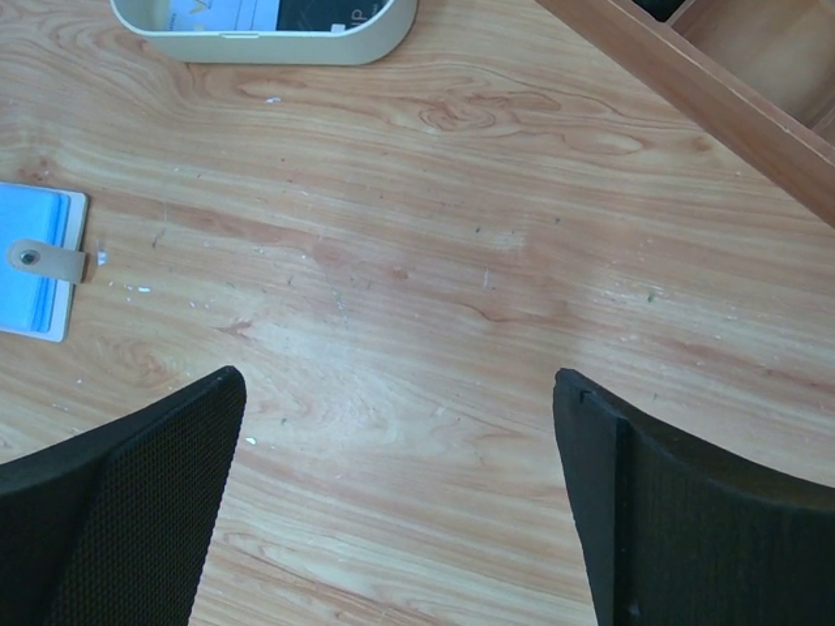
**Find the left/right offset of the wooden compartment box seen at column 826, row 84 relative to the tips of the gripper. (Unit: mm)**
right 220

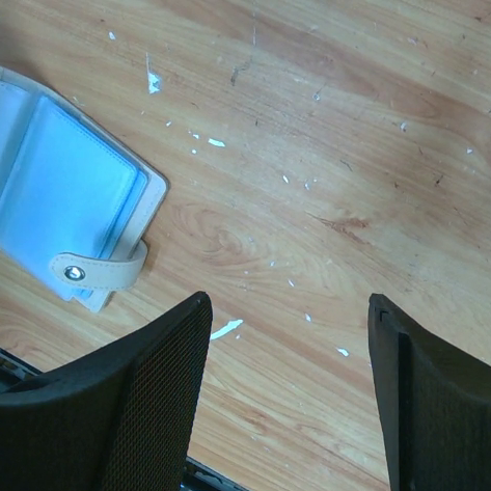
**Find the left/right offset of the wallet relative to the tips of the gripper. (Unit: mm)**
left 160

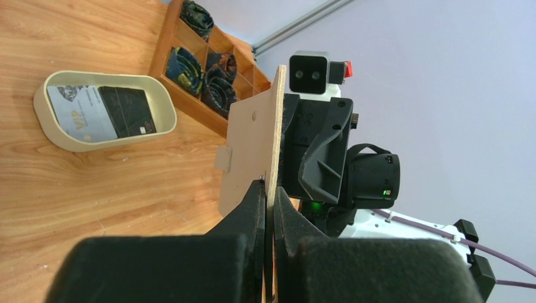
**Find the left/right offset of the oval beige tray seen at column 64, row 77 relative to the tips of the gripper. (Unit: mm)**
left 279

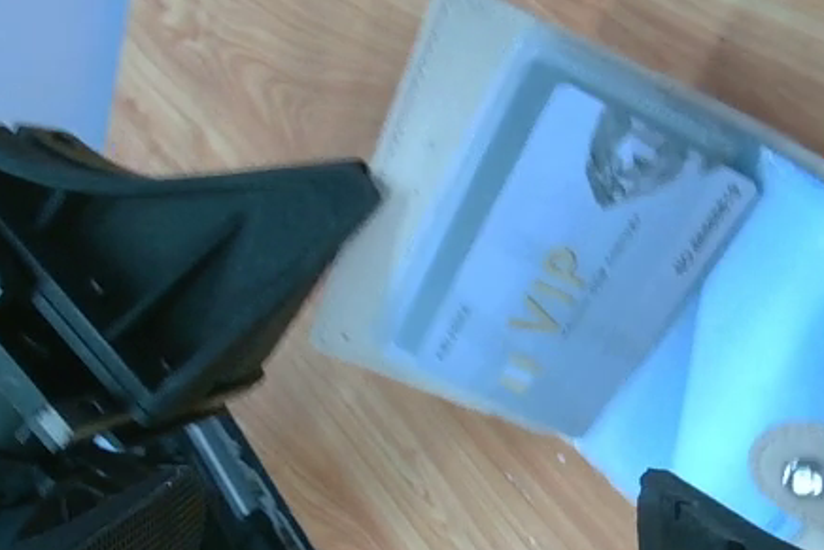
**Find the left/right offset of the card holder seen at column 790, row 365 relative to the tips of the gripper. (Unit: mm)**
right 89

